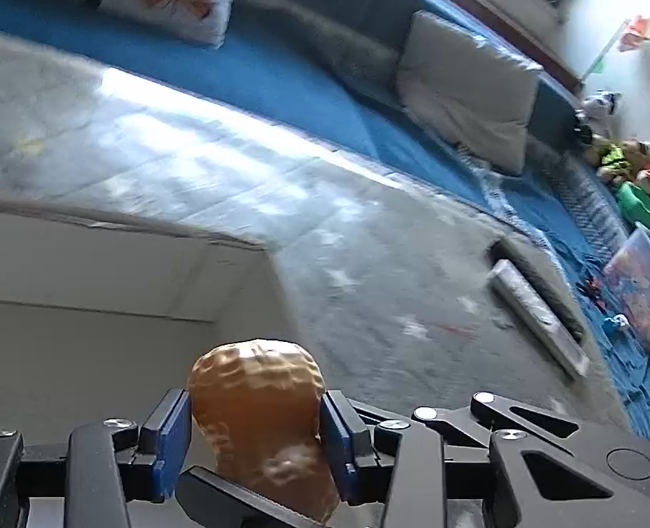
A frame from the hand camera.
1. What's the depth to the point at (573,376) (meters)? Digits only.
0.532
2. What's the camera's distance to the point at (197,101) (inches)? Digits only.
18.5
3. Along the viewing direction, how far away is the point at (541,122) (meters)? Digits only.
2.106
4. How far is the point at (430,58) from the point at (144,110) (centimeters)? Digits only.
158.2
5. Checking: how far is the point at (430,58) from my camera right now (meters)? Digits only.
1.781
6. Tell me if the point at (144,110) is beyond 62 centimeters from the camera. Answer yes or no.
no
